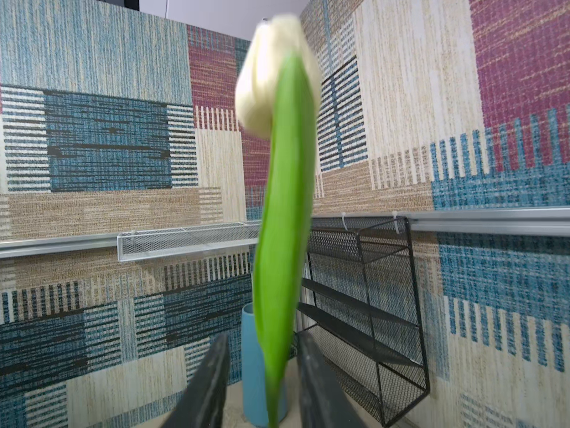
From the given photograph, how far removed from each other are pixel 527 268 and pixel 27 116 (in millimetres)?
937

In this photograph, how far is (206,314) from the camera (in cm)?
66.6

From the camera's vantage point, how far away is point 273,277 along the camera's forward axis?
91 mm

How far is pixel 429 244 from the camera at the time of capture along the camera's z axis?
18.37 inches

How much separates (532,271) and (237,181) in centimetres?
62.5

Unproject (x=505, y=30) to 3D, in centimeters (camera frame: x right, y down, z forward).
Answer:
(28.8, -22.5, 34.4)

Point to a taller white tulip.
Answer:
(273,74)

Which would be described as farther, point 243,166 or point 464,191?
point 243,166

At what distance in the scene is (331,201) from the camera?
66.1cm

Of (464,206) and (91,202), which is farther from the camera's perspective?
(91,202)

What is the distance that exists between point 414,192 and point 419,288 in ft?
0.565

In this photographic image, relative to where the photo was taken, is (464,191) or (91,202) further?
(91,202)

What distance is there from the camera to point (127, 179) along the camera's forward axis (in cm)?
56.9

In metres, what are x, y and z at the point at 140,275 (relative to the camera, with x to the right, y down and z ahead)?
(-0.370, 0.147, 0.583)

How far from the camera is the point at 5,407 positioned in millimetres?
451

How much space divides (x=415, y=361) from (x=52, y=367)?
76.3 cm

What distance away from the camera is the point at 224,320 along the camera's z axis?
69.4cm

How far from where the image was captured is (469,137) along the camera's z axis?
1.289 feet
